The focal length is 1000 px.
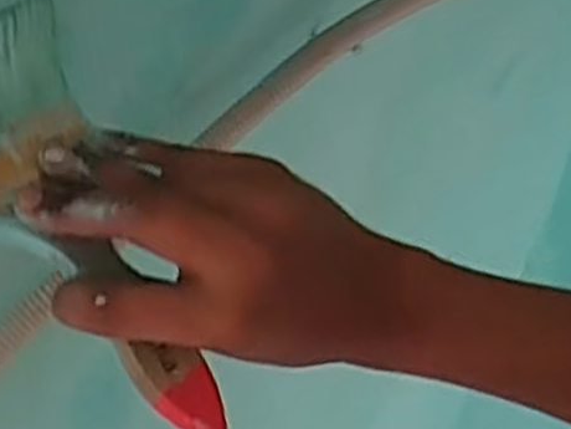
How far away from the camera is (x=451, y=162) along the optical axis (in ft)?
3.962

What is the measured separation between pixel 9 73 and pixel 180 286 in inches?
4.56

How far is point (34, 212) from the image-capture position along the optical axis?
0.368 m

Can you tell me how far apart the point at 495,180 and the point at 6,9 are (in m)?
0.885

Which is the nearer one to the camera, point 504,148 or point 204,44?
point 204,44

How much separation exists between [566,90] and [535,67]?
4.0 centimetres

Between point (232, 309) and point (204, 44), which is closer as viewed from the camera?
point (232, 309)

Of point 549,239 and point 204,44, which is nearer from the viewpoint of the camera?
point 204,44

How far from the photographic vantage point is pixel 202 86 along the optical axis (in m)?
0.507

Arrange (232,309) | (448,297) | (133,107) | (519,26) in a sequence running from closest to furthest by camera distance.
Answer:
(232,309) → (448,297) → (133,107) → (519,26)

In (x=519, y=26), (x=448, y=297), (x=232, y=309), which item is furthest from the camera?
(x=519, y=26)

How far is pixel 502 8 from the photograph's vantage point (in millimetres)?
1055

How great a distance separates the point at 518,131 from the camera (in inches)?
44.90

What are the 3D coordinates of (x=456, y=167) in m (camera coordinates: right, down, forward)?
(0.204, -0.057, 1.210)

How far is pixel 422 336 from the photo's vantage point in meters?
0.405

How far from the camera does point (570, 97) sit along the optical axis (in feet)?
3.527

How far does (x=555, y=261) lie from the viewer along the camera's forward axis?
4.028ft

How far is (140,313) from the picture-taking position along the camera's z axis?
0.350 m

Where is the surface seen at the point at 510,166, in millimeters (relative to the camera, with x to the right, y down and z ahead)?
(261, -56, 1176)

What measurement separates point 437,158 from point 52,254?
2.911 ft

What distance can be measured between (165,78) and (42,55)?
91 mm

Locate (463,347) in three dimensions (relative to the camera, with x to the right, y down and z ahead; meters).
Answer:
(0.072, 0.054, 0.410)

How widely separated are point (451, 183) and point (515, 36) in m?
0.223
